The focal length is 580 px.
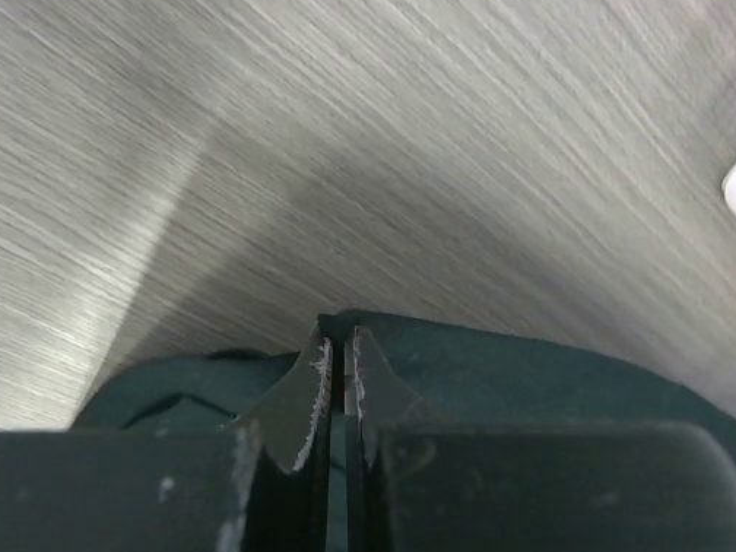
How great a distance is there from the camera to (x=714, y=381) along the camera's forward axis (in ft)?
1.459

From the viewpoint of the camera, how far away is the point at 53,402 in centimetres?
26.6

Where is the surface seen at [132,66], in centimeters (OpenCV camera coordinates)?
(-9.5, -8.4, 22.5)

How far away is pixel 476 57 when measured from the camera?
0.906ft

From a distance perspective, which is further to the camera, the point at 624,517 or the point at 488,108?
the point at 488,108

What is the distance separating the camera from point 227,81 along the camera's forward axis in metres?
0.240

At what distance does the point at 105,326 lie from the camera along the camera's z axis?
0.858 ft

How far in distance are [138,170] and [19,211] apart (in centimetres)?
5.0

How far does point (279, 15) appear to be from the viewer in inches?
9.36

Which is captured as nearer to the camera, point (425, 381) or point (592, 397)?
point (425, 381)

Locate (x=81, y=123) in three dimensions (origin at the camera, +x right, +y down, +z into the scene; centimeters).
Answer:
(-11.6, -6.2, 22.6)

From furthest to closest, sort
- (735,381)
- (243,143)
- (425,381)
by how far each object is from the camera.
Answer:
1. (735,381)
2. (425,381)
3. (243,143)

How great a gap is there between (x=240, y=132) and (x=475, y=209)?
131 mm

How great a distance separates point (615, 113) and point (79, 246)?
283 mm

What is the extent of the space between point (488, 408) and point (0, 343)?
9.96 inches

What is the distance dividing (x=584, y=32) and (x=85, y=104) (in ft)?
0.792

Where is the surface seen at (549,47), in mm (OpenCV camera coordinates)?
(92, -116, 288)

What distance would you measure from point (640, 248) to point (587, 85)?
0.116 m

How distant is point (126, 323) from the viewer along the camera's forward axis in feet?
0.867

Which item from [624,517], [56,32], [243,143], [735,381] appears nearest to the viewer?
[624,517]

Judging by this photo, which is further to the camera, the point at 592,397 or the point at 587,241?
the point at 592,397

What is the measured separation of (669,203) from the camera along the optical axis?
0.357 m

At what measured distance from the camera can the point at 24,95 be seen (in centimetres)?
21.6
